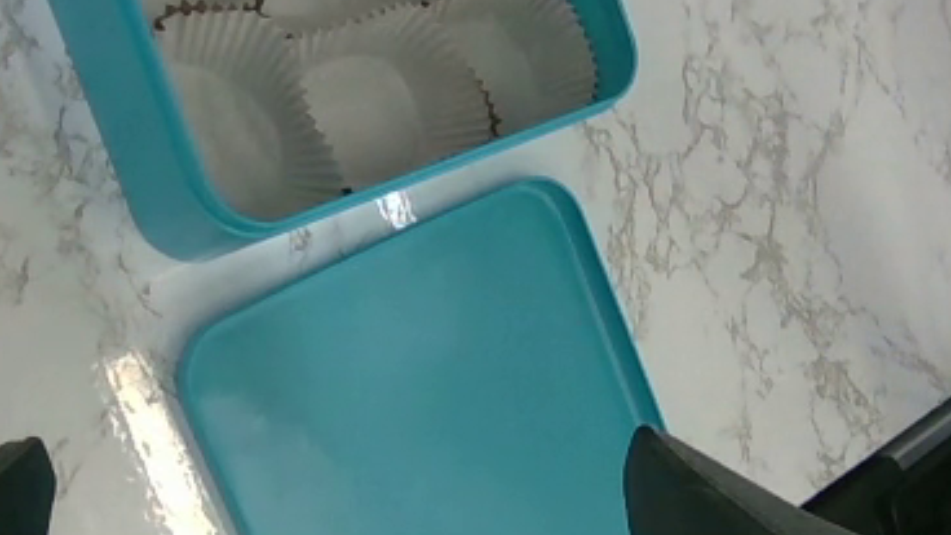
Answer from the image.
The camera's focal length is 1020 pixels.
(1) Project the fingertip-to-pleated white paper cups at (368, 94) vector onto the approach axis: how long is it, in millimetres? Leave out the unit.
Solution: 226
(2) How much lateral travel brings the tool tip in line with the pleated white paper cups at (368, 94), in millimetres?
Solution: right 12
